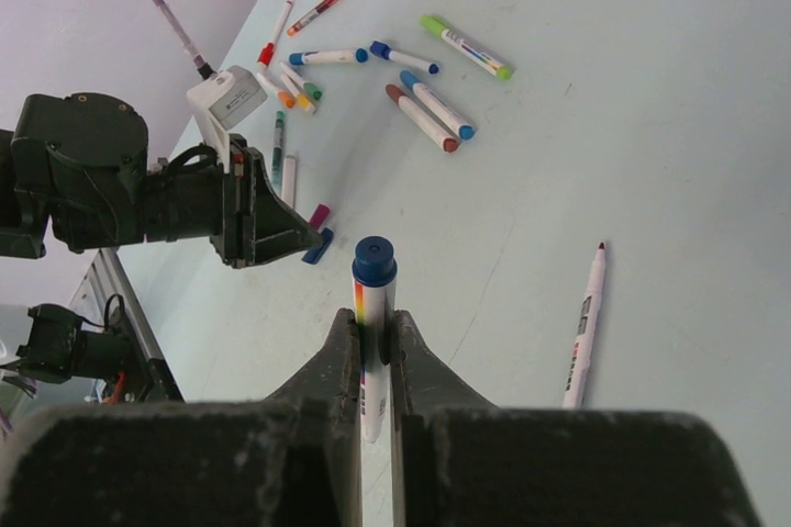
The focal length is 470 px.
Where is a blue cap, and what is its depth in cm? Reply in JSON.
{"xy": [374, 262], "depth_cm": 10.6}
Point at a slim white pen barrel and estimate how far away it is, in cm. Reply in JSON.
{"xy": [432, 129], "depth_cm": 41.9}
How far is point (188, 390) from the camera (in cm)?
55.8
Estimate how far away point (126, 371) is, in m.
0.647
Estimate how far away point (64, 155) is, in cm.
26.5
